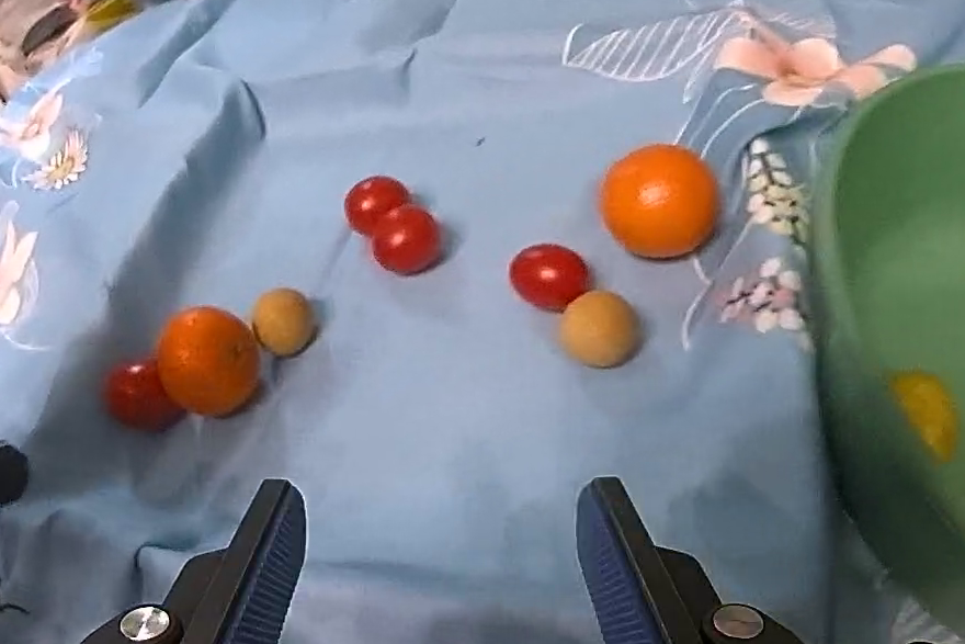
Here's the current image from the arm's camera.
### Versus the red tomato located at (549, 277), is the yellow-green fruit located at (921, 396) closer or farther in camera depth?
Closer

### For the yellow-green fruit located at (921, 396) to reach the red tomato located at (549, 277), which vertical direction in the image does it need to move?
Up

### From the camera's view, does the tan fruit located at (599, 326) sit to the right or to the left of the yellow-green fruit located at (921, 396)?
Left

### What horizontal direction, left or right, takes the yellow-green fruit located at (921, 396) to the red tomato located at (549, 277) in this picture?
Left

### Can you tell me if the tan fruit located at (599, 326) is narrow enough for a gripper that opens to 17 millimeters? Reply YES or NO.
NO

